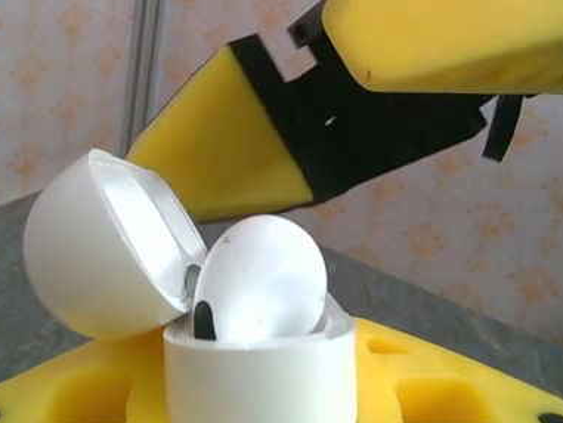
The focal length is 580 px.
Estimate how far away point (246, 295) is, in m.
0.061
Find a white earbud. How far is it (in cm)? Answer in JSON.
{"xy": [263, 278], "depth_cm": 6.2}
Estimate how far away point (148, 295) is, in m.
0.062
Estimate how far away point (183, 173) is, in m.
0.162
